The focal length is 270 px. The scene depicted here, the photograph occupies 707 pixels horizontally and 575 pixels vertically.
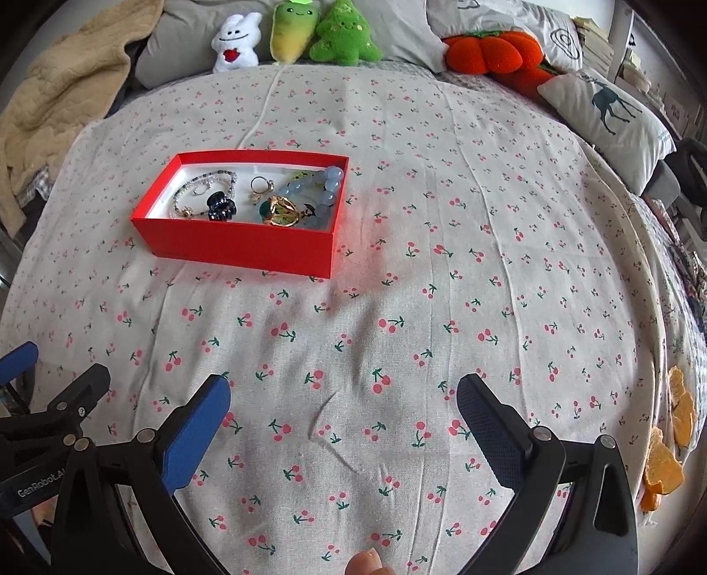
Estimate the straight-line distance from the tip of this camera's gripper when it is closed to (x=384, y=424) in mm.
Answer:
61

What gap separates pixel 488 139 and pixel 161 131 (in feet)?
1.823

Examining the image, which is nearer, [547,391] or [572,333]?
[547,391]

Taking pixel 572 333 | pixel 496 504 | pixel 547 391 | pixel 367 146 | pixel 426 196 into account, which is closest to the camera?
pixel 496 504

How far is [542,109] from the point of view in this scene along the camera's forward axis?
447 mm

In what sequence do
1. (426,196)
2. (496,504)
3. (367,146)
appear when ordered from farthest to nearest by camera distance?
(367,146)
(426,196)
(496,504)

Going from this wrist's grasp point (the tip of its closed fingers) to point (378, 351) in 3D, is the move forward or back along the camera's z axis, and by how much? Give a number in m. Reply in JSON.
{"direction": "forward", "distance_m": 0.060}

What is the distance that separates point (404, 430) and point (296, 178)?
0.218 metres

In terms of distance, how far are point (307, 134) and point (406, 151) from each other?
5.11 inches

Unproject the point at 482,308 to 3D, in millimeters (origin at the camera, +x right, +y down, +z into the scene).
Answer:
(114, 8, 208)

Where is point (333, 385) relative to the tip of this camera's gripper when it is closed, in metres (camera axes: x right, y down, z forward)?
(-0.009, 0.022, 0.050)

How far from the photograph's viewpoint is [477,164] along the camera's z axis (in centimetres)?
30.8

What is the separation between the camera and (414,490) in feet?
0.447

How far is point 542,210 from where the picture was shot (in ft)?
0.898

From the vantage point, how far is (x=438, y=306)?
0.206m

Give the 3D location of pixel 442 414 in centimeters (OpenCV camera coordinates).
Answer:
(6.7, 7.9, 16.7)

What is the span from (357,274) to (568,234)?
0.290 meters

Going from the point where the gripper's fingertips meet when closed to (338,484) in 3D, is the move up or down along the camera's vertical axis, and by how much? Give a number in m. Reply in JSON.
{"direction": "down", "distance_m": 0.077}

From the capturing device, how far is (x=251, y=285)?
0.211m

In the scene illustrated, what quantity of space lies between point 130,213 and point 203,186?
0.130m

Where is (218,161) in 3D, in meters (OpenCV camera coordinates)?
(-0.127, -0.137, 0.224)

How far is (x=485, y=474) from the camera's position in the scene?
0.456 ft

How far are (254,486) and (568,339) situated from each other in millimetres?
290

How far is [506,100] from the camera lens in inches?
14.39

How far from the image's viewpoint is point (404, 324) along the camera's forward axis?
0.198m

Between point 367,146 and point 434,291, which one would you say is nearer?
point 434,291

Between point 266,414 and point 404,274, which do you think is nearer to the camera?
point 266,414
